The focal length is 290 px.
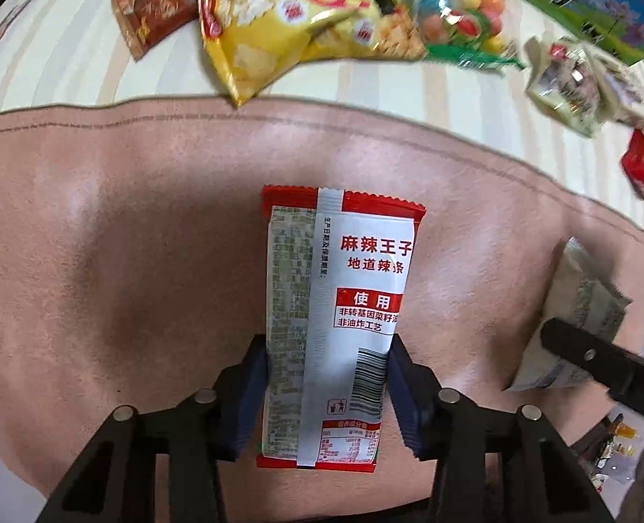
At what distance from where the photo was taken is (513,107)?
0.528 feet

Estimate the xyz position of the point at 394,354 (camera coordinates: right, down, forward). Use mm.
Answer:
(29, 38, 111)

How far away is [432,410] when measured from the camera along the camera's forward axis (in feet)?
0.25

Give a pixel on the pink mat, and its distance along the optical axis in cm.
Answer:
[110, 251], 12.3 cm

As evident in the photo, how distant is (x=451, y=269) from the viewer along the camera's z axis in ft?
0.51

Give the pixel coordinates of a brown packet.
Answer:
(157,6)

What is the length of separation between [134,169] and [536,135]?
0.892ft

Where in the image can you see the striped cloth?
(63, 53)

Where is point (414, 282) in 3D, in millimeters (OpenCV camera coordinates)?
(51, 12, 153)

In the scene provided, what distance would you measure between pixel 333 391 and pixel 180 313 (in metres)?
0.08

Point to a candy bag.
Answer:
(458,15)

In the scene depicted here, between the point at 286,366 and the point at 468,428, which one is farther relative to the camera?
the point at 286,366

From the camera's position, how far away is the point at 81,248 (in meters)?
0.12

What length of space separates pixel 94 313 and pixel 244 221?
0.335ft

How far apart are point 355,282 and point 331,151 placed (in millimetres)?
68

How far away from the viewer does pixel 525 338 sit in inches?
6.63

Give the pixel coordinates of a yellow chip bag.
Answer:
[303,15]

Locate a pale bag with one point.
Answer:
(577, 81)

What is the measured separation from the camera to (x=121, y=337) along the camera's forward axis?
0.413 ft

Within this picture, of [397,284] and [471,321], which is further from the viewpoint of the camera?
[471,321]

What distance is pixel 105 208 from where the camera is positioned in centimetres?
11.7

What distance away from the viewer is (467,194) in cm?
15.4
